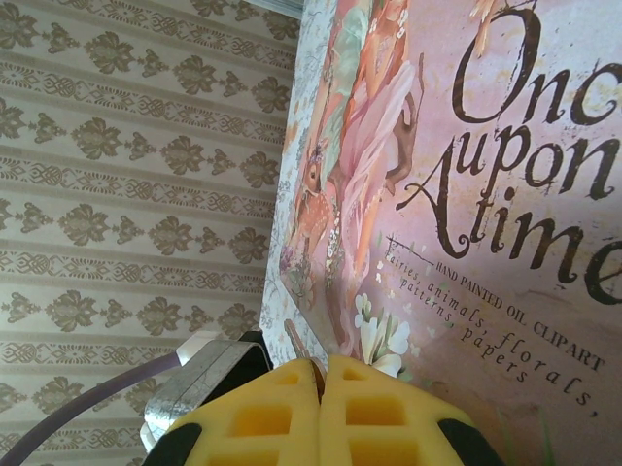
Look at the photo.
* **distance from camera to the surface at (466, 230):** 9.2 centimetres
* **the surface at (488, 335) or the surface at (412, 35) nearer camera:** The surface at (488, 335)
* **camera-to-surface at (591, 377) distance:** 6.1 centimetres
* **the surface at (80, 216) distance from viewpoint:** 60.8 centimetres
* **the surface at (550, 148) vs the surface at (321, 238) farther:** The surface at (321, 238)
